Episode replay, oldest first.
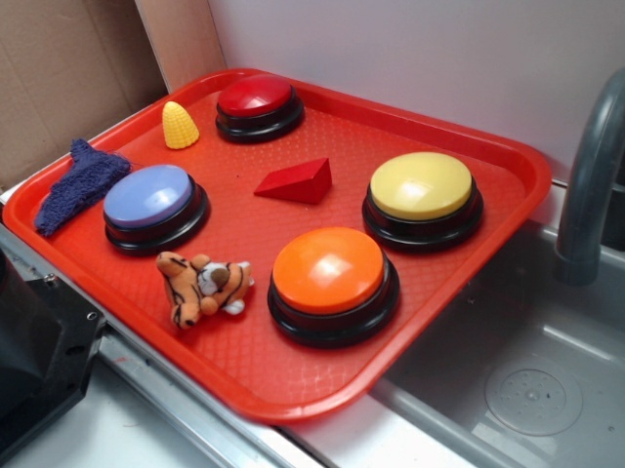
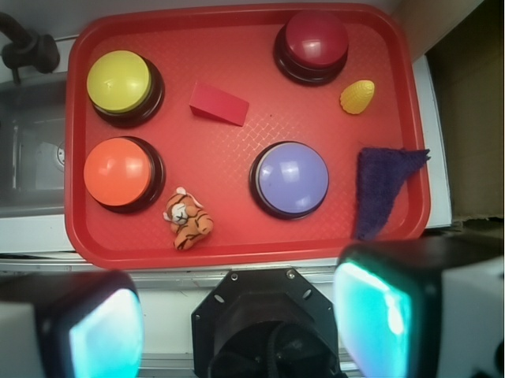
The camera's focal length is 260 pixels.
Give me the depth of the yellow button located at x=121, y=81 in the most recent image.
270 millimetres
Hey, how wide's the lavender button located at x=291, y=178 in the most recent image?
76 millimetres
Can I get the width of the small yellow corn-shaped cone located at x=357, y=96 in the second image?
42 millimetres
